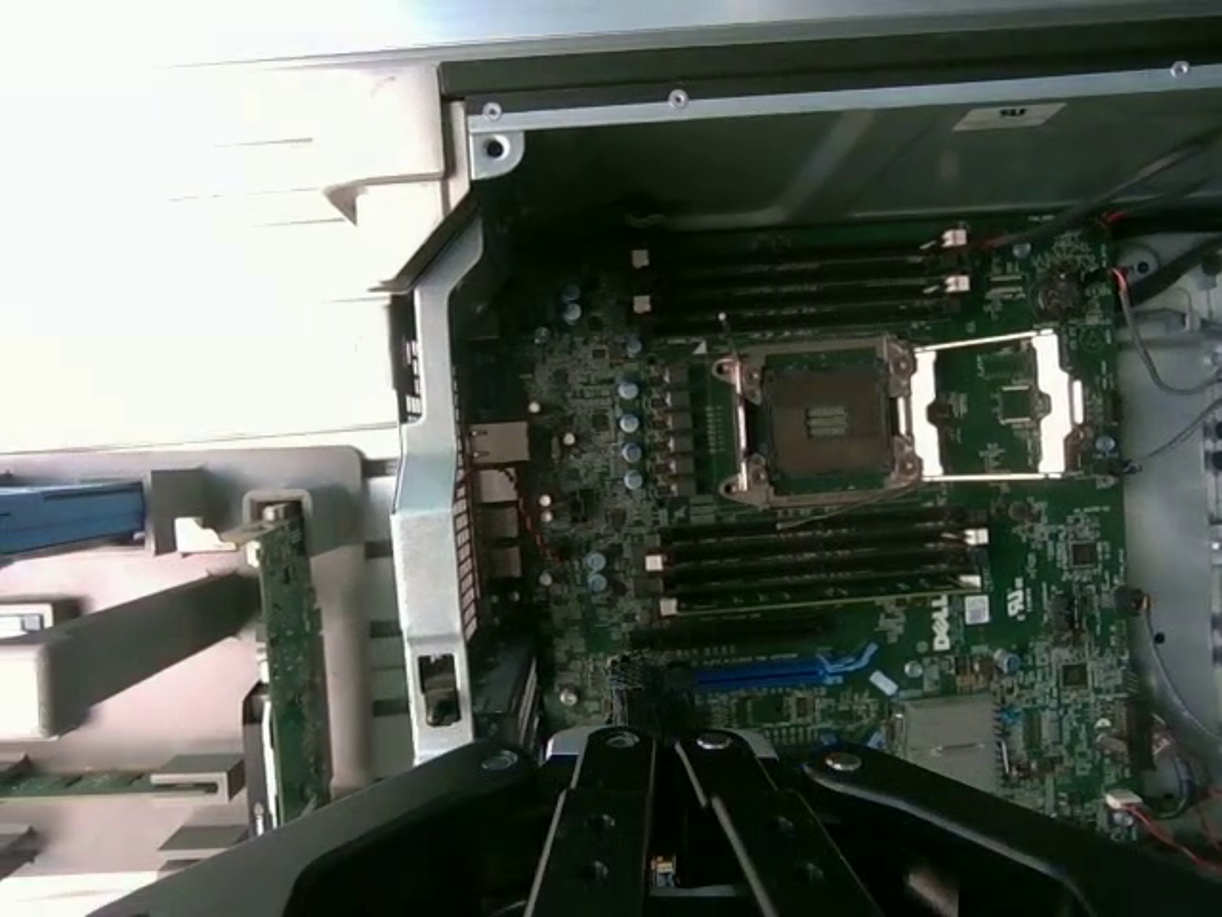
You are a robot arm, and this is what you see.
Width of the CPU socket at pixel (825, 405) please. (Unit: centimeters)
8 centimeters
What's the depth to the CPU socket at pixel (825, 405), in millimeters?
350 millimeters
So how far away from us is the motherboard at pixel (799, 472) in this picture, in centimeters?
35 centimeters
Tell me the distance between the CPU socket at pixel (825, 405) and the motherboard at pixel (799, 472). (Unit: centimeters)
3 centimeters
